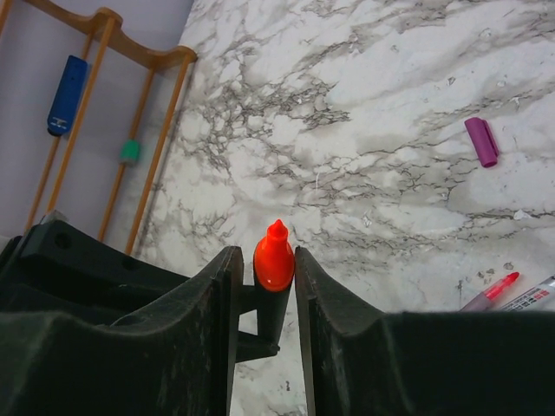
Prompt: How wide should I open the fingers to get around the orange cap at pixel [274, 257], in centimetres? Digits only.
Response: 1.5

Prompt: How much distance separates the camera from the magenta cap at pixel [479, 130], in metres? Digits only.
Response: 0.264

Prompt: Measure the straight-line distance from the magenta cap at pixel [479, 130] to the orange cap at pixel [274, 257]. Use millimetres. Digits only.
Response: 223

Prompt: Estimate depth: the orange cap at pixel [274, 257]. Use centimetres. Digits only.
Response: 12.9

